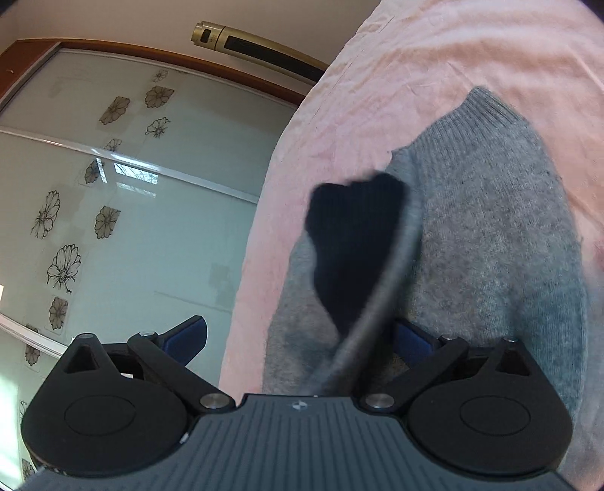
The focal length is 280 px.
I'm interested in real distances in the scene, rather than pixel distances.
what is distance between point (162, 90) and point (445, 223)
Point (162, 90) and point (445, 223) are 152.0 centimeters apart.
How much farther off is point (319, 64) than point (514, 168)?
Measured from the camera, point (319, 64) sits behind point (514, 168) by 97.3 centimeters.
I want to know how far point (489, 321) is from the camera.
In this image, the depth of point (489, 321) is roughly 10.2 centimeters.
